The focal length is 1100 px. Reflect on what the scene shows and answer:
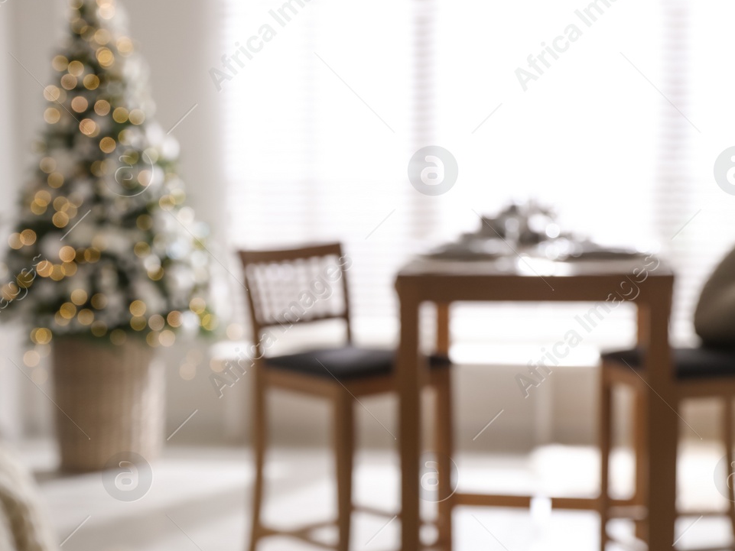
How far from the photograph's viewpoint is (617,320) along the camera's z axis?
5014 millimetres

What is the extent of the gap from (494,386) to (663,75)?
1540mm

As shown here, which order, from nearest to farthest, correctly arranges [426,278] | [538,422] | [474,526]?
[426,278], [474,526], [538,422]

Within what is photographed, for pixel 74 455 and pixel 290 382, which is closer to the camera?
pixel 290 382

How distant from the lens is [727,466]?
296 centimetres

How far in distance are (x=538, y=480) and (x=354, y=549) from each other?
1119mm

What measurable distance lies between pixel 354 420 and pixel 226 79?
2.73 m

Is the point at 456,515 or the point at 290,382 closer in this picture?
the point at 290,382

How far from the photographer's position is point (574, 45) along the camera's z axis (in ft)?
16.1

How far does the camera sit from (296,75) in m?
5.00

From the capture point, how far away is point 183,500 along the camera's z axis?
157 inches

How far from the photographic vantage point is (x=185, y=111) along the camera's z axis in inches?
198

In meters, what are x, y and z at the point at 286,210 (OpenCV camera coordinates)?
(-0.37, -0.30, 5.06)

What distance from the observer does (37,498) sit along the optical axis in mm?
2614

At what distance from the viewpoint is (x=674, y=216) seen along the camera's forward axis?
16.3ft

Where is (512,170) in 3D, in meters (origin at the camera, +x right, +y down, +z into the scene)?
(0.64, -0.46, 4.95)

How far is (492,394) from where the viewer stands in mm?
4975

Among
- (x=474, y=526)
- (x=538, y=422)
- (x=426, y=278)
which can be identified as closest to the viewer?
(x=426, y=278)

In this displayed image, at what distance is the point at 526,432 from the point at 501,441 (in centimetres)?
14

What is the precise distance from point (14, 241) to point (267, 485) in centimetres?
140

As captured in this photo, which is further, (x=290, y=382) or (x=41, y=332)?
(x=41, y=332)

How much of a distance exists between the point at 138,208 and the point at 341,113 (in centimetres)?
113

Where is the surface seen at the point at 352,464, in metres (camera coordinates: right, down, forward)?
(-0.04, 0.46, 2.67)
